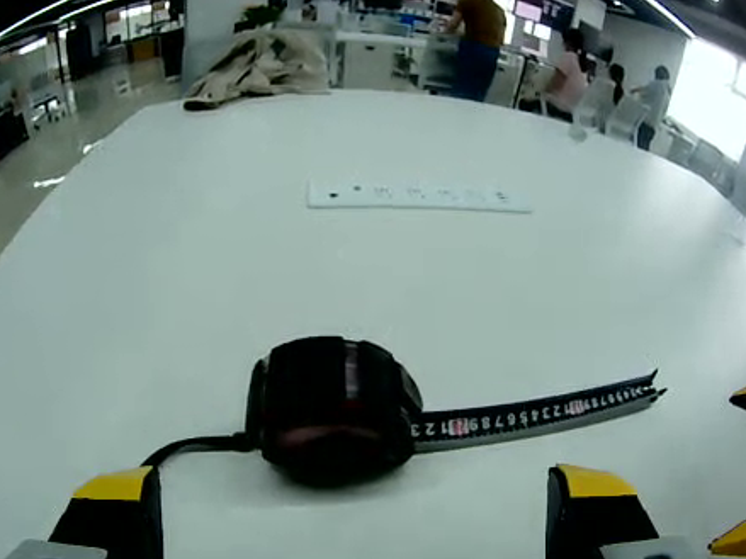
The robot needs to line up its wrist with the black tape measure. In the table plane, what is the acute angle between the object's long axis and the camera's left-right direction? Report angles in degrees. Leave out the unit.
4

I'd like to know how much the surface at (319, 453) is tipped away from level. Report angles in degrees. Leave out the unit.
86

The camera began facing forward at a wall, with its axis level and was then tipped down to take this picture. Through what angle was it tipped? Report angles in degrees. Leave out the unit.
42

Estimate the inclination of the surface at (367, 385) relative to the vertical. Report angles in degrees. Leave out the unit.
66

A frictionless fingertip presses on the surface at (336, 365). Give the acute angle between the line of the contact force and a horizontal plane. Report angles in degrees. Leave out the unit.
86

